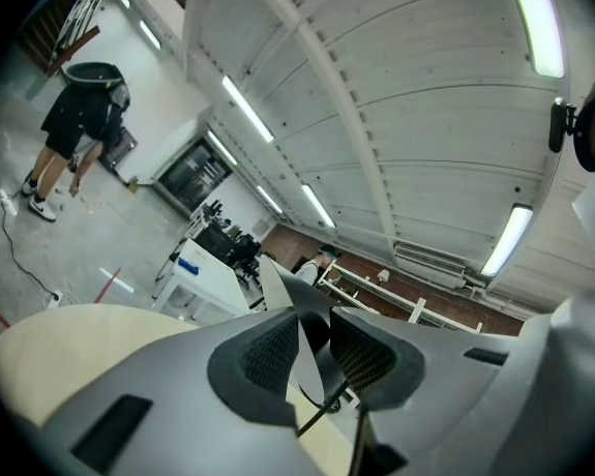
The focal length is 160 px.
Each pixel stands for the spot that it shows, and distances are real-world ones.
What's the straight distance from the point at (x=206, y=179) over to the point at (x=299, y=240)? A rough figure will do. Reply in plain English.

The distance is about 3.8 meters.

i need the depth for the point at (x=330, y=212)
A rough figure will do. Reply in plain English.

The depth is 3.8 meters.

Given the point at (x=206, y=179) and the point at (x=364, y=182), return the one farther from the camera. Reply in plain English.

The point at (x=206, y=179) sits farther back.

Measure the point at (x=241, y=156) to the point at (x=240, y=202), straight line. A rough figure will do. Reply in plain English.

It's about 1.4 meters.

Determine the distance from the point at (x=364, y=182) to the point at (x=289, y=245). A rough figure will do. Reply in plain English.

The distance is about 3.4 meters.

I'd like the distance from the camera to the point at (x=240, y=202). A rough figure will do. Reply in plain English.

It's roughly 4.8 meters from the lens.

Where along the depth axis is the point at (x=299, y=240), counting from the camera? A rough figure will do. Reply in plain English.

Maybe 5.1 meters.

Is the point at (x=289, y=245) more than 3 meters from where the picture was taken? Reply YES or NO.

YES

